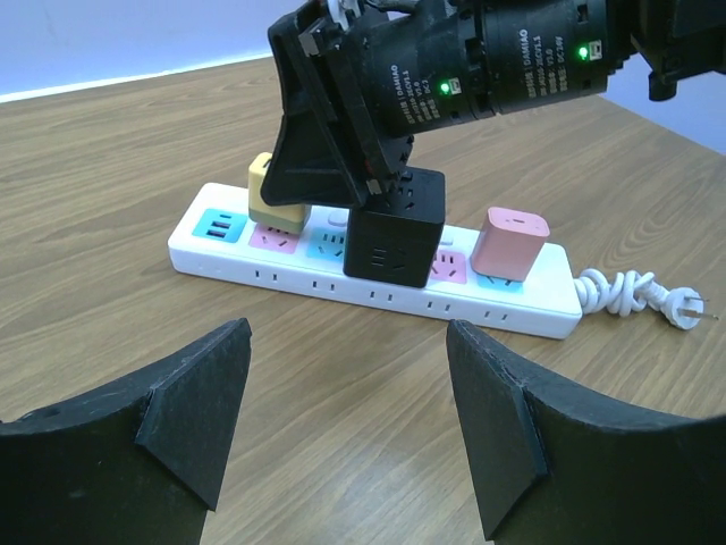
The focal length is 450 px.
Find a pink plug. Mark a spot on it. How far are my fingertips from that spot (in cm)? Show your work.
Where the fingertips would meet: pixel (348, 327), depth: about 14.9 cm
Pink plug: pixel (513, 237), depth: about 28.7 cm
Forward = object depth - fingertip depth = 28.7 - 14.9 = 13.8 cm
Right of the fingertips: about 10.1 cm
Down from the fingertips: about -4.3 cm
Straight-line distance = sqrt(forward^2 + right^2 + down^2) = sqrt(13.8^2 + 10.1^2 + (-4.3)^2) = 17.6 cm
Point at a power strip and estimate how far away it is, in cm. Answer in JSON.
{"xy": [216, 243], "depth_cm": 31.3}
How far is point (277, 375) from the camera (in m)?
0.283
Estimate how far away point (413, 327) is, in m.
0.323
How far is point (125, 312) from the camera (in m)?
0.300
